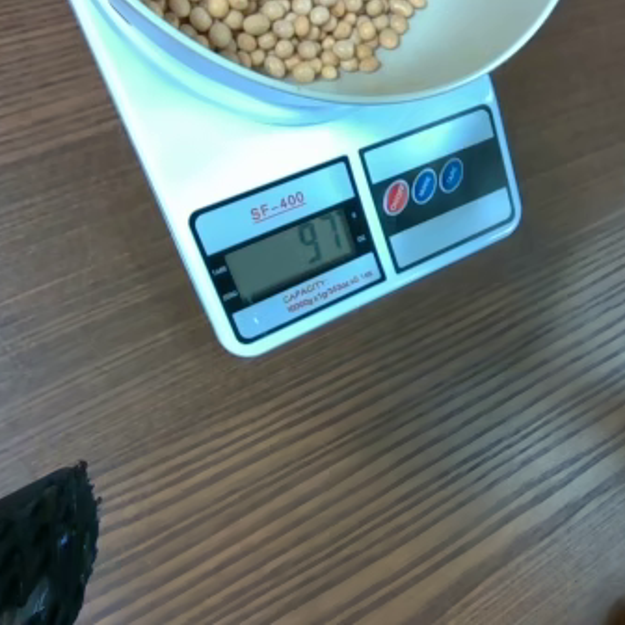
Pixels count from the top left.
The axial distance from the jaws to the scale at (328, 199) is 16.5 cm.
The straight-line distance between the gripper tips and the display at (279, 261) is 15.8 cm.
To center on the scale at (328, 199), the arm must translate left.
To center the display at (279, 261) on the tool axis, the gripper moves 4.4 cm left and 2.3 cm down.
